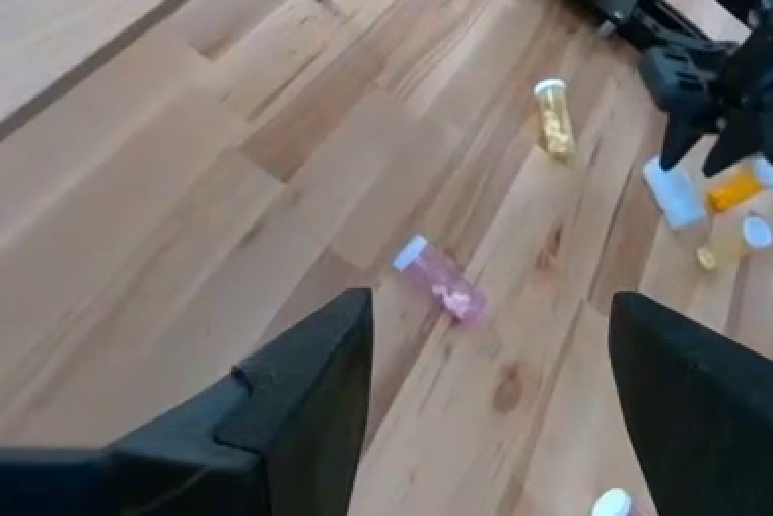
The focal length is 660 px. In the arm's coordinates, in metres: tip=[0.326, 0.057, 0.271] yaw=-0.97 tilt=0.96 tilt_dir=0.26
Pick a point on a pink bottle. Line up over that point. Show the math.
Pink bottle: at (425, 263)
Where the gripper would land: (222, 508)
Gap right in the picture ≈ 0.104 m
Gap up in the picture ≈ 0.153 m
Picture right, in the arm's axes = (cos(yaw), sin(yaw)) = (cos(-0.97), sin(-0.97)) = (0.565, -0.825)
Picture up, in the arm's axes = (-sin(yaw), cos(yaw)) = (0.825, 0.565)
Move = gap right · picture right + gap up · picture up = 0.104 · (0.565, -0.825) + 0.153 · (0.825, 0.565) = (0.185, 0.001) m
New position = tip + move = (0.326, 0.057) + (0.185, 0.001) = (0.511, 0.058) m
Length of the move = √(0.185² + 0.001²) = 0.185 m
Lined up already (within 0.02 m)? 0.185 ≥ 0.02, so no
